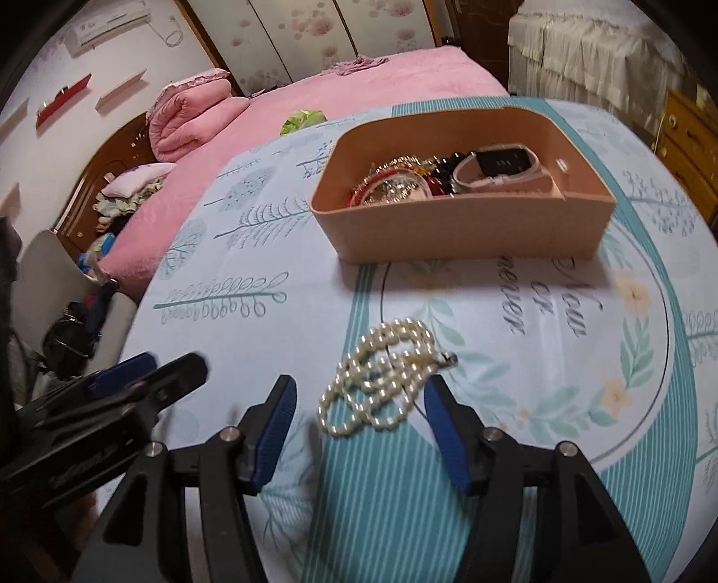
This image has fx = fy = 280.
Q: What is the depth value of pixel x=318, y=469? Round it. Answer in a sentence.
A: It's roughly 12 cm from the lens.
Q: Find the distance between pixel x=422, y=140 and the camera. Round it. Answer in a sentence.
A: The depth is 20 cm.
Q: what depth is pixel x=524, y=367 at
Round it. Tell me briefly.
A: 11 cm from the camera.
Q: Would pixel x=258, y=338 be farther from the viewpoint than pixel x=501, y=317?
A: Yes
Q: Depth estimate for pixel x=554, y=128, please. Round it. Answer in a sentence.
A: That's 13 cm.
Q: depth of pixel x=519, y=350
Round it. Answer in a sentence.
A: I'd say 12 cm.
